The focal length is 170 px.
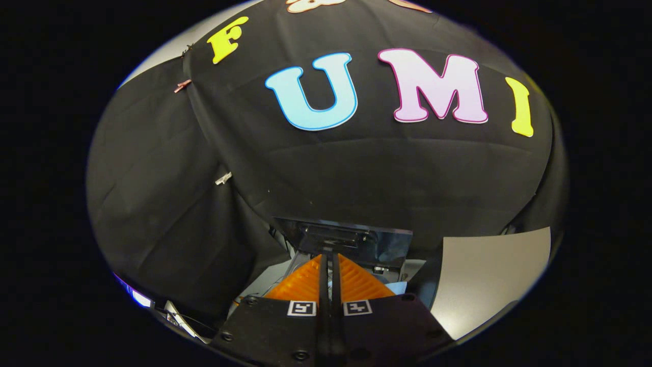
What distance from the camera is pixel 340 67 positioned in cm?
39.3

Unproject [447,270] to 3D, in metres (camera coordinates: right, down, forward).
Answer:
(0.192, 0.151, 0.190)

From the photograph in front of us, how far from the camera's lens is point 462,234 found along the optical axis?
718mm

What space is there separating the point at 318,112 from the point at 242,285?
1.42 meters

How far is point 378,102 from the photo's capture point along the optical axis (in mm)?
450

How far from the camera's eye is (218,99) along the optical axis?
0.56 meters

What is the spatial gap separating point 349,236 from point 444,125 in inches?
19.63

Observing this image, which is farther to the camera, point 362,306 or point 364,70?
point 364,70

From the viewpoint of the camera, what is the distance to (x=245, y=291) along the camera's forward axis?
3.401 ft

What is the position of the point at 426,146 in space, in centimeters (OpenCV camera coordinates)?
(33.5, -17.5, 49.9)

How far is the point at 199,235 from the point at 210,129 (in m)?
0.67

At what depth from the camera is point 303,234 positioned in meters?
0.43

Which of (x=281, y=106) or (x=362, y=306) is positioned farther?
(x=281, y=106)

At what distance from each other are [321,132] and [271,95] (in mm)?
271

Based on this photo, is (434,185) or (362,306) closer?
(362,306)

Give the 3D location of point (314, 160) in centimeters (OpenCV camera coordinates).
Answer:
(-6.8, -14.2, 67.9)

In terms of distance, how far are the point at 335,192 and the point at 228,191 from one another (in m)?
0.61

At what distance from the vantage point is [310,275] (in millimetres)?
104

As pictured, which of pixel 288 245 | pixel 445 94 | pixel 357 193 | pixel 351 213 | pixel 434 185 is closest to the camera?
pixel 445 94

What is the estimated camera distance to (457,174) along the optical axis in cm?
51.1

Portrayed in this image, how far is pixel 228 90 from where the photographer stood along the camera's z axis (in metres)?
0.53

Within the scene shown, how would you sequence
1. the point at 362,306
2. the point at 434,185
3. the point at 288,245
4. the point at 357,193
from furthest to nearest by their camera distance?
the point at 288,245 > the point at 357,193 > the point at 434,185 > the point at 362,306

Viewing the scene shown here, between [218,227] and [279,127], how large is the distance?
70.5 centimetres
